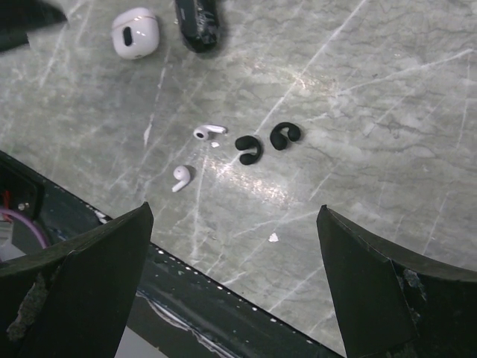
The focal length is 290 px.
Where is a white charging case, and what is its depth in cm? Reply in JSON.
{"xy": [135, 33], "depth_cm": 29.4}
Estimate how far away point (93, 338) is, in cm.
9.4
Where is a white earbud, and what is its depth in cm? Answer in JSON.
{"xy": [181, 171], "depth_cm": 29.8}
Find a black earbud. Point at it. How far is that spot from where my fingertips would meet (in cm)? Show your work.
Where the fingertips would meet: at (233, 213), depth: about 14.9 cm
Black earbud: at (279, 141), depth: about 25.3 cm
Forward = object depth - fingertip depth = 25.3 - 14.9 = 10.4 cm
Right of the fingertips: about 3.6 cm
Down from the fingertips: about -5.0 cm
Distance = sqrt(forward^2 + right^2 + down^2) = sqrt(10.4^2 + 3.6^2 + (-5.0)^2) = 12.1 cm
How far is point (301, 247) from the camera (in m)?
0.265
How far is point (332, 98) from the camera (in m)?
0.243
